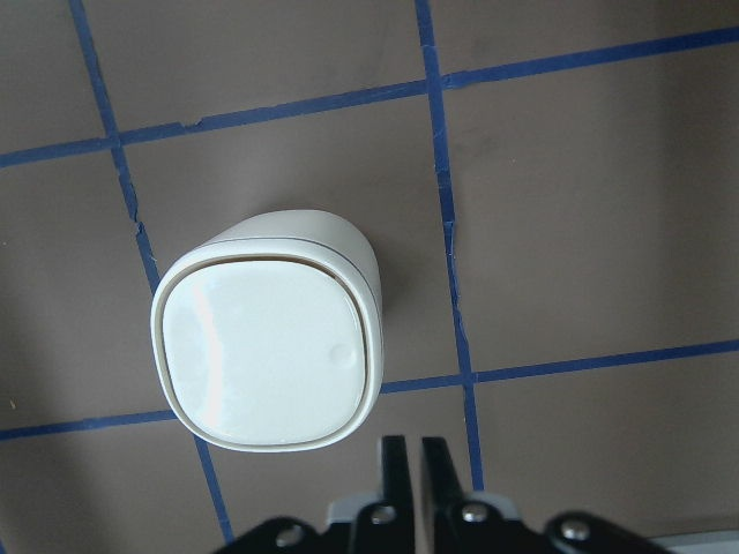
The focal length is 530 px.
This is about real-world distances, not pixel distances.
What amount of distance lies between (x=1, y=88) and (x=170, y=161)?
0.13 m

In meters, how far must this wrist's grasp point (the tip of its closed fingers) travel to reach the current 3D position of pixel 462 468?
0.35

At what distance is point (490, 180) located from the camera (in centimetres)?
40.2

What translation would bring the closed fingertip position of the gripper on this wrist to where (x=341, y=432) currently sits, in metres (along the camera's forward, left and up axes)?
(0.161, 0.032, -0.035)

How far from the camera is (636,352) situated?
44.1cm

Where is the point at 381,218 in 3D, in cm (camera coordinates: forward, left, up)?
(41.4, -0.4, 4.3)

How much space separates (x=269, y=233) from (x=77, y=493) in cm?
38.3

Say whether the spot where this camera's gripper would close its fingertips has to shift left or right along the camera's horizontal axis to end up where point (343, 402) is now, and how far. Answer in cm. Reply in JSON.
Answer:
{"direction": "left", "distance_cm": 3.0}

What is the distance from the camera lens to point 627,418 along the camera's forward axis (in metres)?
0.46

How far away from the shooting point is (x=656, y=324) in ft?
1.42

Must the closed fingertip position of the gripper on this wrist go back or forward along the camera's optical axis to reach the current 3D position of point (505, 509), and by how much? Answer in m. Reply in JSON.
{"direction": "back", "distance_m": 0.048}

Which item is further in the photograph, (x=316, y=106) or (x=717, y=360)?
(x=717, y=360)

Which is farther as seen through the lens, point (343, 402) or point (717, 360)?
point (717, 360)

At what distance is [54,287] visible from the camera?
17.29 inches

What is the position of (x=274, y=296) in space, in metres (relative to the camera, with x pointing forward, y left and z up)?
(0.292, 0.056, -0.012)

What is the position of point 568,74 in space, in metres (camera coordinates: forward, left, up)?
(0.377, -0.136, 0.141)

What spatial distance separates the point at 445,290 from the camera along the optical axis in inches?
16.95

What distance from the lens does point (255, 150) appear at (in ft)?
1.32

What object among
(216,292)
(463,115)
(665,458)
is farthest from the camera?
(665,458)

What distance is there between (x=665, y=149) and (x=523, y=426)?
0.25 m

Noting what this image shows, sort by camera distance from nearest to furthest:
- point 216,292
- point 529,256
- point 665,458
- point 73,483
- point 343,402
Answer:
point 216,292, point 343,402, point 529,256, point 665,458, point 73,483

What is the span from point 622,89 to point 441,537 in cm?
36.0

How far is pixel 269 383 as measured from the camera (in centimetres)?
31.1

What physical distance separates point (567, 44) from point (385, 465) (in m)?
0.34

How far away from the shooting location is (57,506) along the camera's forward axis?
0.51 m

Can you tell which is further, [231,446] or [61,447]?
[61,447]

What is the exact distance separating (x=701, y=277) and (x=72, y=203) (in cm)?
49.7
